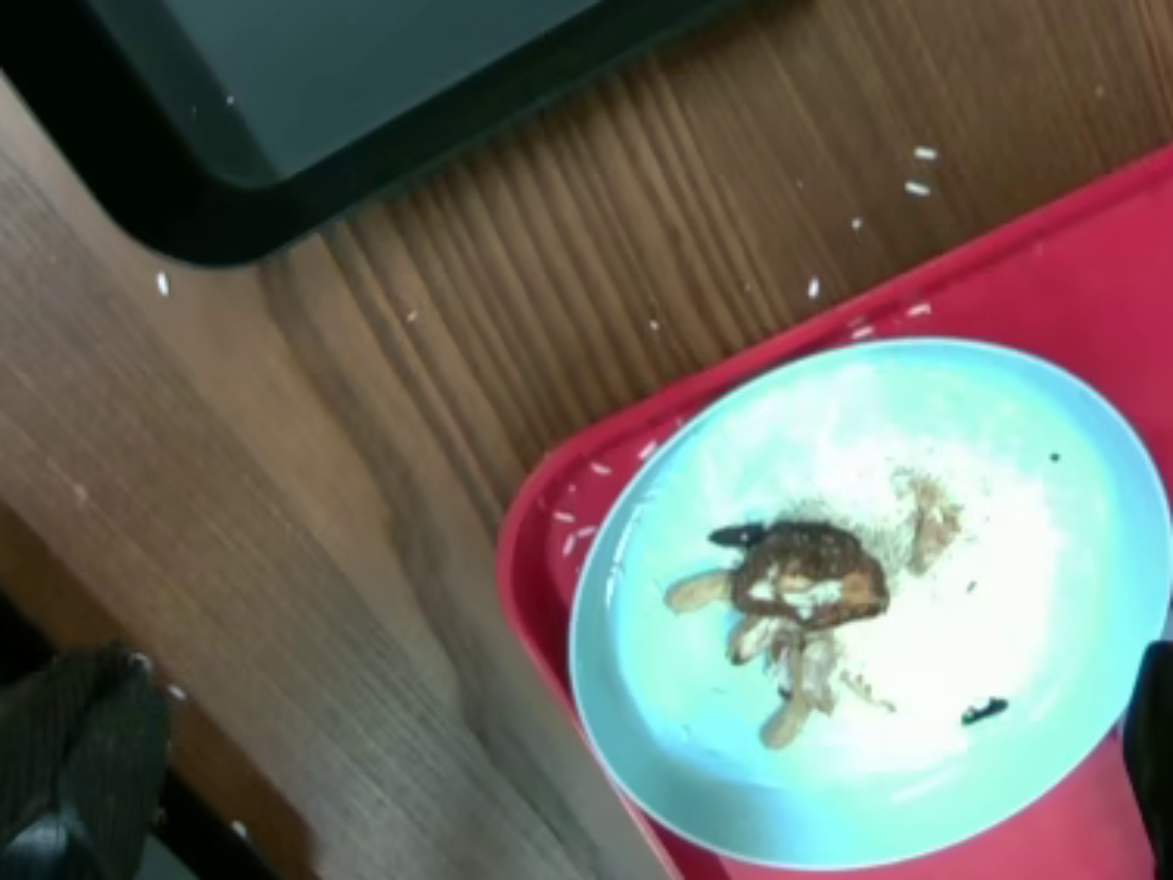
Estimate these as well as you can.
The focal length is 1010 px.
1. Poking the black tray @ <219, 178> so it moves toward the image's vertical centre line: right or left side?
left
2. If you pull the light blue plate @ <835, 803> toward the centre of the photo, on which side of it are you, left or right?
left
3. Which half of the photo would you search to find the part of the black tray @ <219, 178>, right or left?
left
